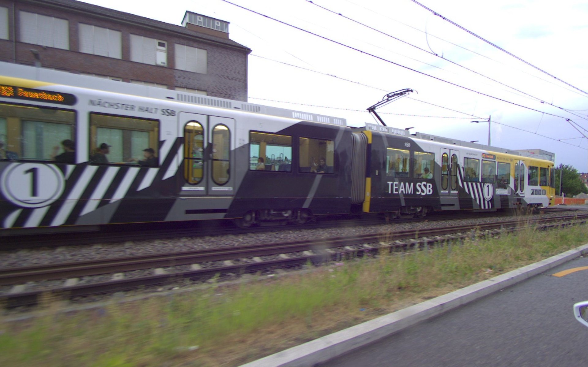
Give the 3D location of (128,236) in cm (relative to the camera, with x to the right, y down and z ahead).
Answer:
(-428, 125, 767)

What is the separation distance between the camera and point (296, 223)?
10312 mm

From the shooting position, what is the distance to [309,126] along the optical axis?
388 inches

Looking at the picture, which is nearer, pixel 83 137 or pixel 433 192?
pixel 83 137

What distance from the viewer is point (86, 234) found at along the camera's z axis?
7599 mm

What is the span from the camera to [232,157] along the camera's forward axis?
336 inches

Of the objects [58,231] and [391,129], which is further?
[391,129]

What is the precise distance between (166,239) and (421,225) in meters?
8.94

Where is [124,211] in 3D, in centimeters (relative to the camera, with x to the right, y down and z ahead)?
(-409, 59, 720)

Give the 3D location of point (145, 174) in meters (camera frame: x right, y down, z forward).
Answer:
(-3.68, -0.27, 7.39)

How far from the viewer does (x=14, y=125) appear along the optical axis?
7937mm

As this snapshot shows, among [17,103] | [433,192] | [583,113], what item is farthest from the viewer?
[583,113]

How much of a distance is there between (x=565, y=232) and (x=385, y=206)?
5368mm

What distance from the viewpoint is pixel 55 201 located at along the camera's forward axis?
649cm

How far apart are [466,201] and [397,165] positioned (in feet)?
12.7

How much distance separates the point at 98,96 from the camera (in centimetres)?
687

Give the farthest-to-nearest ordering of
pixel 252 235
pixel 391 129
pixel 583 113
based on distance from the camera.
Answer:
pixel 583 113 > pixel 391 129 > pixel 252 235

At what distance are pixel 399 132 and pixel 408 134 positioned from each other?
56 cm

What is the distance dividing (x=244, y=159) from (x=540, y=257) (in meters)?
7.14

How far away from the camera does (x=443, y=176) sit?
15.4m

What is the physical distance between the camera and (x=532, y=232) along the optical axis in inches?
313

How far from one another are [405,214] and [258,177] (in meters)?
7.56

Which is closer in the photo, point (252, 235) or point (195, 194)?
point (195, 194)
